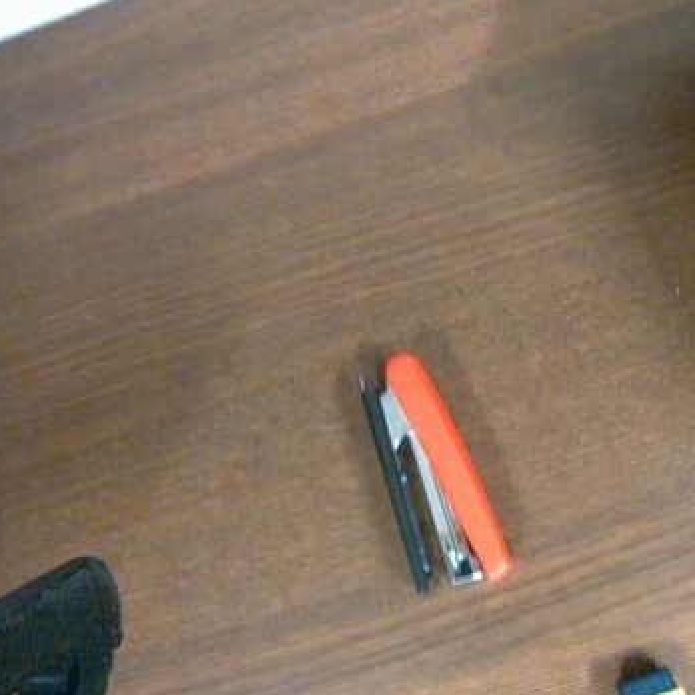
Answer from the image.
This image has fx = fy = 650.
In which lateral direction, left or right, does the orange stapler at (409, 419) sit relative to the gripper? left
If the hand keeps moving straight where it points, how far until the fingertips are level with the orange stapler at (409, 419)? Report lengths in inches. Number only. 6.7
